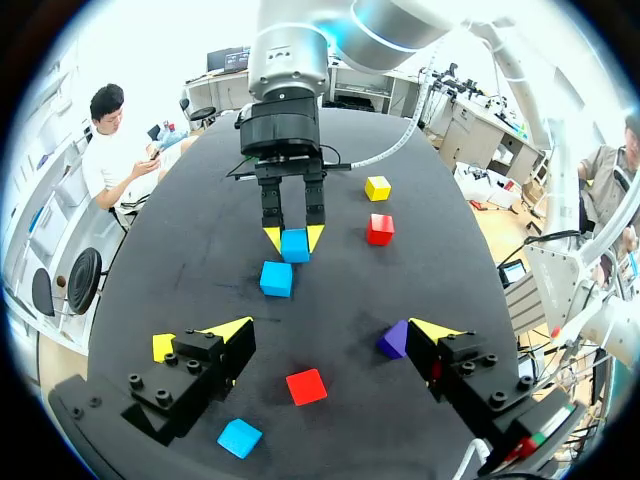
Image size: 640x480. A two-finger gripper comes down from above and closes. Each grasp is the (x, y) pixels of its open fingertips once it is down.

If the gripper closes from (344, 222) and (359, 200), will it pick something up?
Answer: No

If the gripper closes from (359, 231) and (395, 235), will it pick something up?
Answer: Yes

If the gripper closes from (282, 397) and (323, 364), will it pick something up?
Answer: Yes

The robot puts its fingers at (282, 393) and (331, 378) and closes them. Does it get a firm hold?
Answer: Yes

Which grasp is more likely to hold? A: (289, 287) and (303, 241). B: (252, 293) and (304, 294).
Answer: B

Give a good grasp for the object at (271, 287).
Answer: [[257, 281], [301, 285]]

